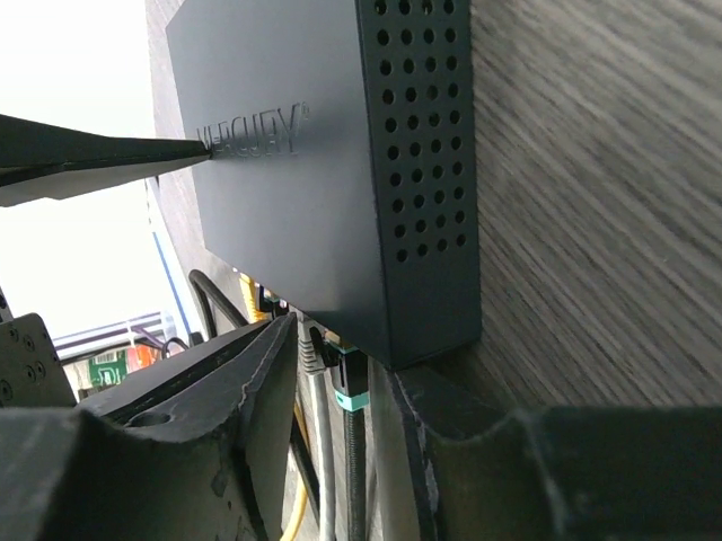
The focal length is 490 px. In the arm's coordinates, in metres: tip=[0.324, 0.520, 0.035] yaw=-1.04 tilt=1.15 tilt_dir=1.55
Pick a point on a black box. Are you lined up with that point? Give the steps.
Black box: at (323, 85)
Going straight down, the gripper lands at: (327, 327)
Error right in the image ≈ 0.026 m
Error up in the image ≈ 0.070 m
Image right, in the arm's axes = (cos(yaw), sin(yaw)) = (cos(-1.04), sin(-1.04)) = (0.506, -0.862)
Image up, in the arm's axes = (-sin(yaw), cos(yaw)) = (0.862, 0.506)
Move = error right × image right + error up × image up = 0.026 × (0.506, -0.862) + 0.070 × (0.862, 0.506) = (0.073, 0.013) m
Goal = tip + move = (0.324, 0.520) + (0.073, 0.013) = (0.397, 0.533) m
Length of the move = √(0.073² + 0.013²) = 0.074 m
Lined up (within 0.02 m)? 0.074 ≥ 0.02, so no
